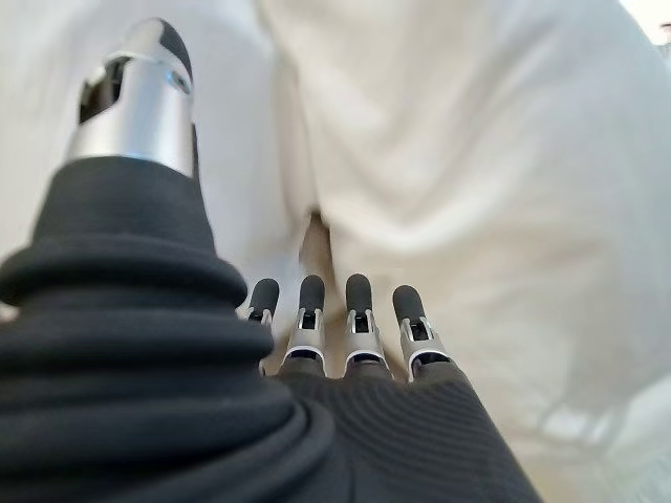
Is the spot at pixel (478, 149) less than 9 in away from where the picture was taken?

yes

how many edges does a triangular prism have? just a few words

Nine edges

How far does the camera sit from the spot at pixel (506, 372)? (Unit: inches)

7.6

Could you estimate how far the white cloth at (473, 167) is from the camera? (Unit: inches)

6.9

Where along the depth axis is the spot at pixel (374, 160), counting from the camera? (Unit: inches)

7.0

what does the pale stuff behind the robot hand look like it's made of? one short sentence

It looks like soft fabric.

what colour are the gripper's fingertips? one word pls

Black

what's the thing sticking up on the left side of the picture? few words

The robot hand's thumb

